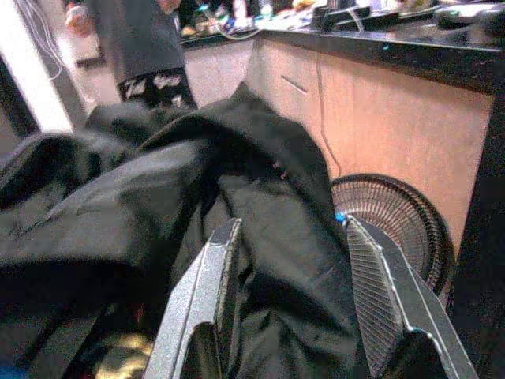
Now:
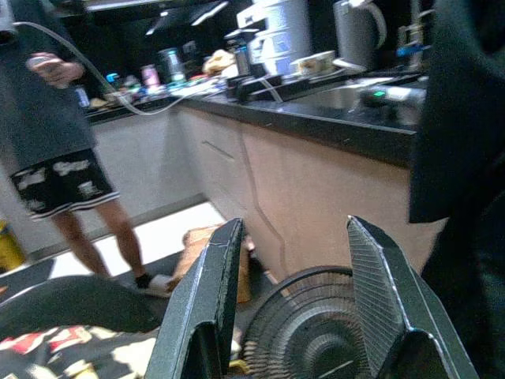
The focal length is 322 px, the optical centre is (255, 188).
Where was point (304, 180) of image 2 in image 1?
[371, 108]
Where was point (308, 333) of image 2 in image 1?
hidden
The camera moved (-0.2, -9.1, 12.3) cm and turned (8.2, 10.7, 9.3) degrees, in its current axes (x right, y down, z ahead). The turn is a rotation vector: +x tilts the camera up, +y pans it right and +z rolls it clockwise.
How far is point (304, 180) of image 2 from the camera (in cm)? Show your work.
Match in image 1: (371, 108)
Lens distortion: small
Without the rotation = (371, 108) rotated by (-8.2, -10.7, -9.3) degrees = (295, 146)
Parallax in y = 146 - 180 = -34 px
Pixels from centre = 146 - 188 = -42 px
Depth = (focal length × move down - pixels from centre × move ahead) / parallax = (322 × (-9.1) - (-42) × 12.3) / (-34) = (-2930.2 - (-516.6)) / (-34) = -2413.6 / (-34) = 71.0 cm
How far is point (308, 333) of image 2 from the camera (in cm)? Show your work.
Match in image 1: hidden, so can't triangulate
Estimated depth ≈ 51.4 cm
